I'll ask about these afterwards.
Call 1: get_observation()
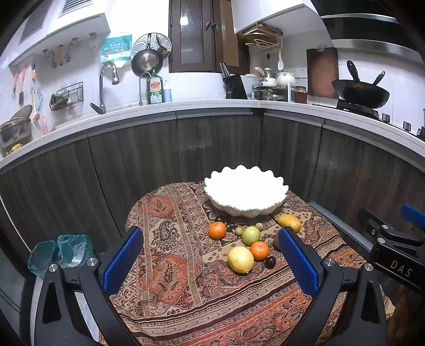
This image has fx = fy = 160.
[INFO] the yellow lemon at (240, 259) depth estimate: 299 mm
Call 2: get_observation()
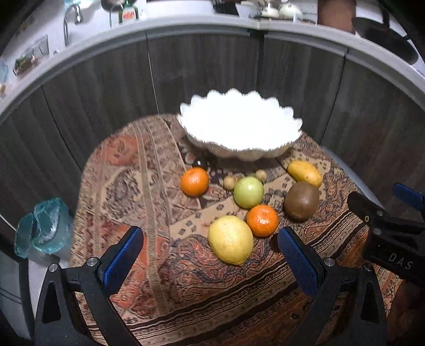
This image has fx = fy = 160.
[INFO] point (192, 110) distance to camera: 384 mm
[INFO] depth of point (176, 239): 218 mm
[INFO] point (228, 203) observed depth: 261 mm
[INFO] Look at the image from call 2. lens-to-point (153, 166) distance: 319 mm
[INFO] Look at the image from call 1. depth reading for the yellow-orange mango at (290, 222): 402 mm
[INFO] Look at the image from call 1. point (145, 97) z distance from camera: 969 mm
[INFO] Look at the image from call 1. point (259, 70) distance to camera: 1023 mm
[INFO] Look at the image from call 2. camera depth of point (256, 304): 154 mm
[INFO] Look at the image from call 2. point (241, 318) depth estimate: 142 mm
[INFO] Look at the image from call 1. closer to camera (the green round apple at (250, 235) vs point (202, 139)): The green round apple at (250, 235)
